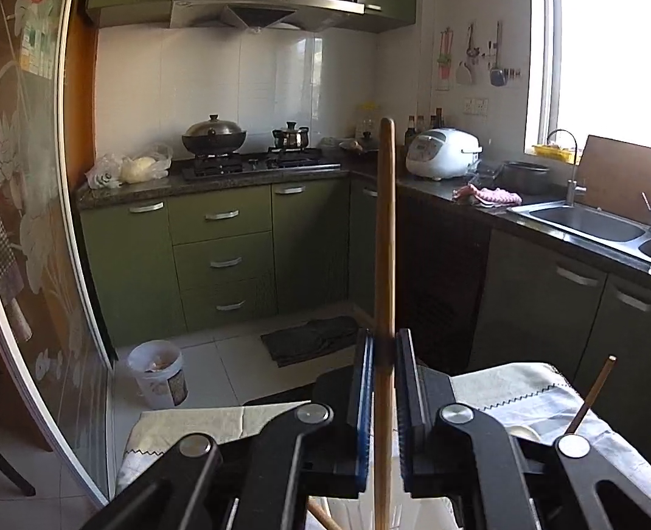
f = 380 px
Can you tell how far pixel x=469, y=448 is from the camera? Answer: I'd estimate 67 millimetres.
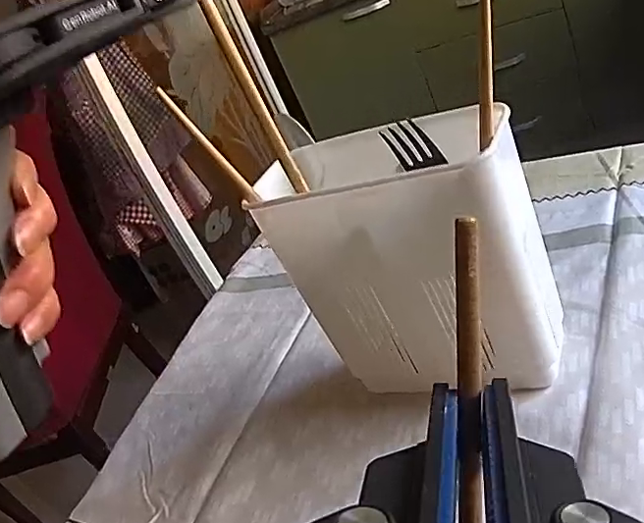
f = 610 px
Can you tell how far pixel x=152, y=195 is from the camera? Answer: I'd estimate 1074 millimetres.
